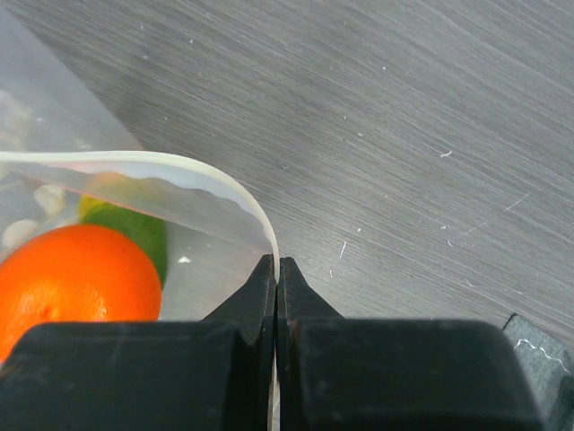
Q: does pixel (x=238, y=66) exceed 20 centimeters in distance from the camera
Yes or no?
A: yes
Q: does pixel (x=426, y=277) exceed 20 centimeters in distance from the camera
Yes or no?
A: yes
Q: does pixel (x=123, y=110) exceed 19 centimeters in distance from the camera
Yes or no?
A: yes
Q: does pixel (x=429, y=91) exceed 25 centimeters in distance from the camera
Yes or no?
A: yes
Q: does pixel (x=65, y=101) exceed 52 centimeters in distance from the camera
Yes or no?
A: no
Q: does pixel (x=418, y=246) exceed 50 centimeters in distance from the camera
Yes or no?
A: no
